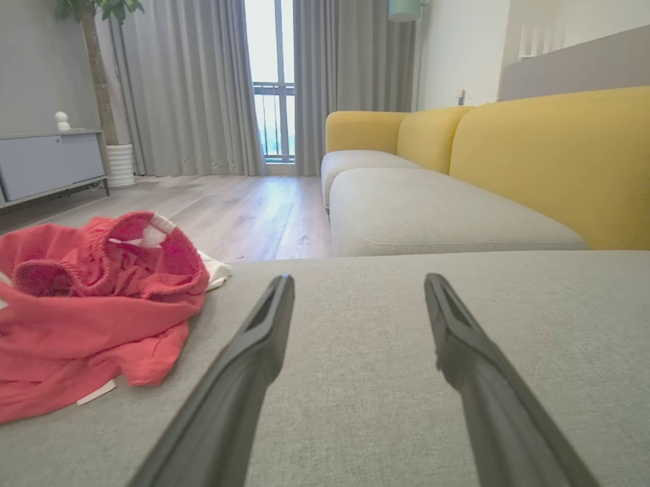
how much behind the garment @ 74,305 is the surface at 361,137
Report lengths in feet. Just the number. 8.5
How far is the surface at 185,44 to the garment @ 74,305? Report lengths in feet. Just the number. 13.0
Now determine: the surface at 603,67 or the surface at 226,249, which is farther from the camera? surface at 226,249
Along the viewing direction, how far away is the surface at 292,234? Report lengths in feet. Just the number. 6.1
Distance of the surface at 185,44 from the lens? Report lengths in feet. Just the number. 11.3
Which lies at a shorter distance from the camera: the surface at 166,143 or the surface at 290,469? surface at 290,469
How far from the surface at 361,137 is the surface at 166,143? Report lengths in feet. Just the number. 7.2
